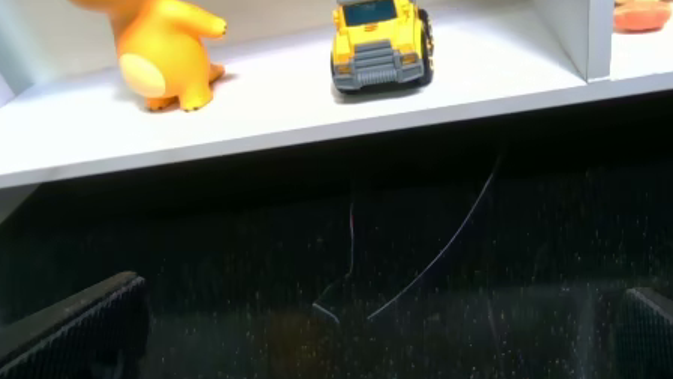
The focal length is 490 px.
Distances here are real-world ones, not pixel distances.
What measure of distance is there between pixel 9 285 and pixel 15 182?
0.099 meters

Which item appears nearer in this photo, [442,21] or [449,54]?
[449,54]

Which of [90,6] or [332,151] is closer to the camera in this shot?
[90,6]

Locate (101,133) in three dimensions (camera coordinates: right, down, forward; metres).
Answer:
(-0.182, -0.044, 0.383)

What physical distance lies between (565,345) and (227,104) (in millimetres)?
273

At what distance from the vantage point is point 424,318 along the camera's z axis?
28.1 centimetres

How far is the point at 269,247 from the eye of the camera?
0.365 metres

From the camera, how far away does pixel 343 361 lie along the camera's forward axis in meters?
0.271

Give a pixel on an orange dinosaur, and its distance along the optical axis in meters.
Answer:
(143, 18), 0.335 meters

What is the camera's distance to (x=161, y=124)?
0.369 m

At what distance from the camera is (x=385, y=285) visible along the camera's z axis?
308 mm

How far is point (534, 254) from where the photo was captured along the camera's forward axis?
0.297m

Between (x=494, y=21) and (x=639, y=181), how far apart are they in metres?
0.159

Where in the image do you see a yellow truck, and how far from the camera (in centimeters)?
(382, 24), 29.1 centimeters

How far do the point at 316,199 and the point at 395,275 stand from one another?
11.3 cm

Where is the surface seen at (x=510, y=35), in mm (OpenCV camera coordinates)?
(128, -113, 346)

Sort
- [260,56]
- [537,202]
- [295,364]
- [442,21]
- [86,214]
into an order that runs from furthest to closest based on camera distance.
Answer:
[86,214], [260,56], [442,21], [537,202], [295,364]

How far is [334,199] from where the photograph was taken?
15.48 inches

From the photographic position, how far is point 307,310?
0.307 m
